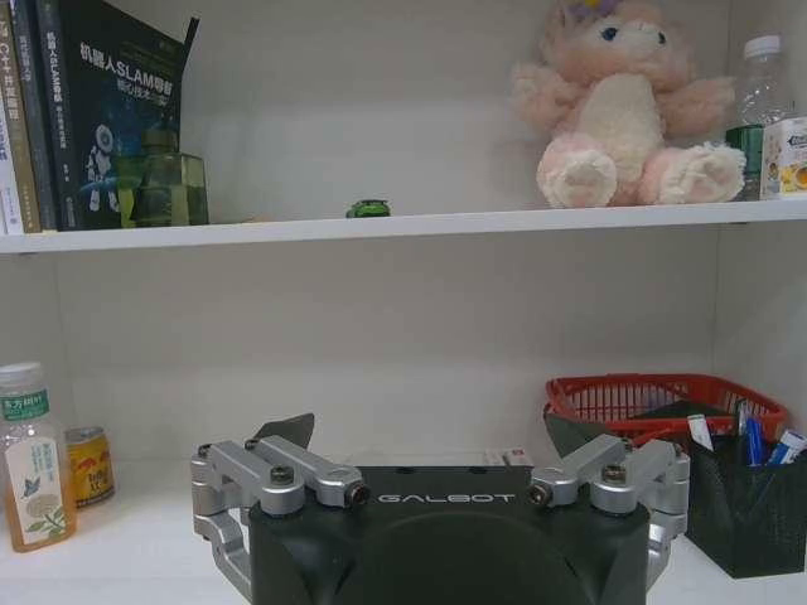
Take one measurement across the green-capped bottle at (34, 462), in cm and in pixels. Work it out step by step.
Physical span ≈ 20.7 cm
Opposite edges: (21, 363), (45, 545)
Span in the image = √((45 − 21)² + (545 − 363)²) = 184 px
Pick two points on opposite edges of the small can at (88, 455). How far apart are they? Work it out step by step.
Physical span ≈ 9.7 cm
Opposite edges: (85, 428), (95, 503)
Span in the image = √((95 − 85)² + (503 − 428)²) = 76 px
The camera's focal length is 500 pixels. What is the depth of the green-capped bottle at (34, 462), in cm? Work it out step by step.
Depth = focal length × physical span / span in the image = 500 × 20.7 / 184 = 56.2 cm
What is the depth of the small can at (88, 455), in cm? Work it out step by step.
Depth = focal length × physical span / span in the image = 500 × 9.7 / 76 = 63.8 cm
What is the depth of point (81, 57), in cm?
53.0
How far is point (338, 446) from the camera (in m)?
0.757
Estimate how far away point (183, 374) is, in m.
0.751
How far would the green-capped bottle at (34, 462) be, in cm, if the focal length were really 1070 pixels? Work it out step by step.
Depth = focal length × physical span / span in the image = 1070 × 20.7 / 184 = 120.4 cm
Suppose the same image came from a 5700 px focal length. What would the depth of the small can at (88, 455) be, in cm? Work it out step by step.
Depth = focal length × physical span / span in the image = 5700 × 9.7 / 76 = 727.5 cm
